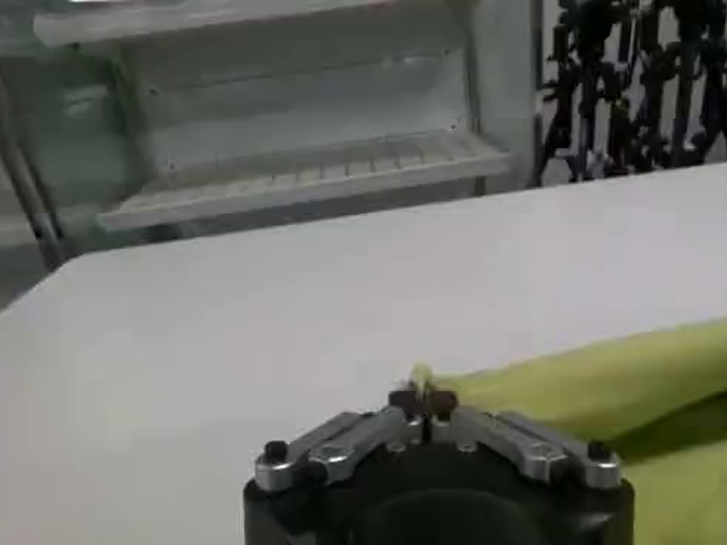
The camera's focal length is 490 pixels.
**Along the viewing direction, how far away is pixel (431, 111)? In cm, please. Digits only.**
137.4

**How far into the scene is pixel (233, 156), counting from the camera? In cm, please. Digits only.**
139.3

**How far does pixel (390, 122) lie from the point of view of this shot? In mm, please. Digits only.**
1378

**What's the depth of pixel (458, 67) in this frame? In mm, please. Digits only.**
1330

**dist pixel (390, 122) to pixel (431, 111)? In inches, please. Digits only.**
4.8

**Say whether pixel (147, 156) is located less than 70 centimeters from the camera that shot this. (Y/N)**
N.

